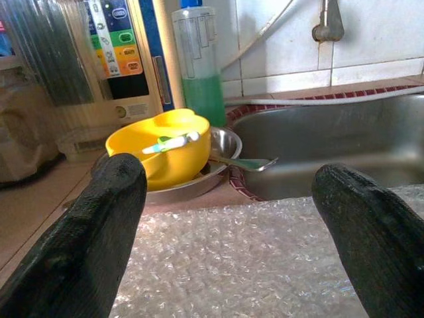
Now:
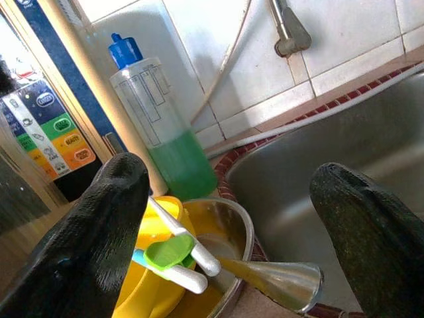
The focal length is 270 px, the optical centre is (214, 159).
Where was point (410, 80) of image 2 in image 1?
[411, 97]
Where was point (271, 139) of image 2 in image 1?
[280, 107]
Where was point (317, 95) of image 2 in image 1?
[333, 84]
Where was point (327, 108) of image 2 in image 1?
[334, 97]
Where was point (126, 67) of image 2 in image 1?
[188, 9]
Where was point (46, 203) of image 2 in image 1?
[94, 95]
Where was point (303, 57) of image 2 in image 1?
[333, 48]
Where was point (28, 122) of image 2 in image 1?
[101, 26]
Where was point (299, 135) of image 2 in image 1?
[302, 111]
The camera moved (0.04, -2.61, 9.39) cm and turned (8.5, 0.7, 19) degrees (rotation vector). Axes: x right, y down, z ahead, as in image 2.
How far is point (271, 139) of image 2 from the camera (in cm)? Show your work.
Same point in image 1: (280, 107)
Lens distortion: small
Without the rotation = (280, 107) rotated by (-8.5, -0.7, -19) degrees = (262, 130)
Shift in x = 262 - 271 = -9 px, too small to triangulate
Depth by eye ~ 44.1 cm
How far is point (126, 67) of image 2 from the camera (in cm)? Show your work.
Same point in image 1: (188, 9)
Lens distortion: small
Without the rotation = (188, 9) rotated by (-8.5, -0.7, -19) degrees = (148, 73)
Shift in x = 148 - 126 = 22 px
Pixels from centre = 148 - 214 = -66 px
Depth = (focal length * move right - pixels from centre * move ahead) / shift = (270 * 0.04 - (-66) * 9.39) / 22 = (10.8 - (-619.74)) / 22 = 630.54 / 22 = 28.7 cm
